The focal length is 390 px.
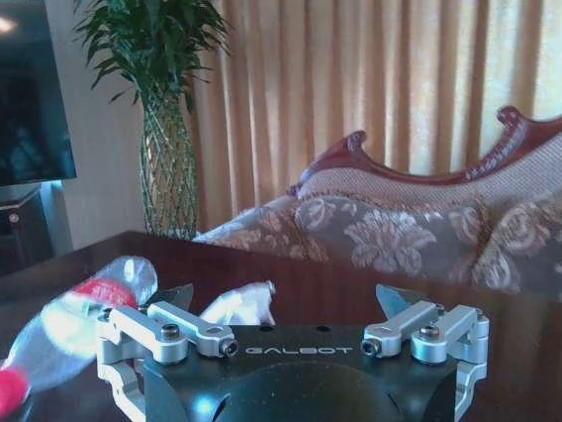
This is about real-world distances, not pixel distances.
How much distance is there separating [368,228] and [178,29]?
1277mm

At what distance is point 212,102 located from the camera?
2.631 m

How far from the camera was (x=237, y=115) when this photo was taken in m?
2.556

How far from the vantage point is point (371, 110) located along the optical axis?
2156 millimetres

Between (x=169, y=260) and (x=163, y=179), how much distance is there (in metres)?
1.632

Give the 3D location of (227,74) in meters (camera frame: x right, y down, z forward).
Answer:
(-0.355, -0.897, 2.513)

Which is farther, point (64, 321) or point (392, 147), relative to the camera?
point (392, 147)

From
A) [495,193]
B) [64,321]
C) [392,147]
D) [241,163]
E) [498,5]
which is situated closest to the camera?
[64,321]

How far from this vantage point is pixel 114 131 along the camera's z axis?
2693mm

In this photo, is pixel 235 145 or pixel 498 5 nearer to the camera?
pixel 498 5

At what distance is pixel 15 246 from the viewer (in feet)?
6.546

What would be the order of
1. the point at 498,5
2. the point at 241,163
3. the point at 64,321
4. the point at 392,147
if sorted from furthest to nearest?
the point at 241,163, the point at 392,147, the point at 498,5, the point at 64,321

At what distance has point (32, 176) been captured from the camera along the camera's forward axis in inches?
82.69

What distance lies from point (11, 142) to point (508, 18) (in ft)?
8.367

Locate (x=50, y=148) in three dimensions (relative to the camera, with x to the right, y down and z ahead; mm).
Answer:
(-1295, -354, 2113)

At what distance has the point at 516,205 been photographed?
4.283 ft

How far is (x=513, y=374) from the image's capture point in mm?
321

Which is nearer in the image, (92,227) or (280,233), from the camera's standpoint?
(280,233)

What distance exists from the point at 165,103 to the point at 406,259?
1398mm

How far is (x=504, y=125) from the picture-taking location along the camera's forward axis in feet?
4.719

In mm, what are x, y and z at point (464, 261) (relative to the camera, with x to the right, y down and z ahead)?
(620, 169, 1331)

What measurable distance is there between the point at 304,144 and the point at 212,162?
0.719m

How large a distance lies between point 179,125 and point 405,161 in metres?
1.251
